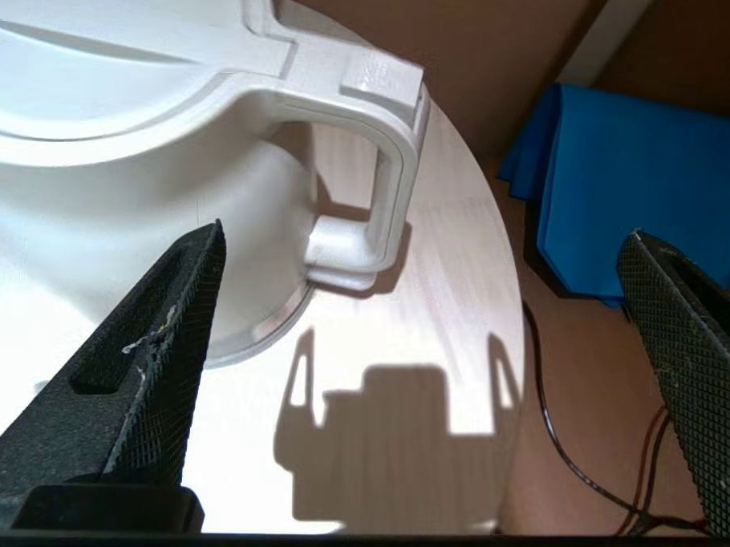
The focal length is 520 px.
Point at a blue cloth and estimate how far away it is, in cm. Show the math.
Pixel: (644, 178)
Endpoints: (604, 301), (647, 100)
Size in the image = √((647 − 604)² + (301 − 100)²) = 206 px
True size ≈ 25.4 cm
Depth = focal length × true size / size in the image = 520 × 25.4 / 206 = 64.1 cm
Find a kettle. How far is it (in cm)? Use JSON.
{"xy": [83, 91], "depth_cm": 14.2}
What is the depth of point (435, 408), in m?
0.284
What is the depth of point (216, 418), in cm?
27.8
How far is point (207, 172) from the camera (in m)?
0.161
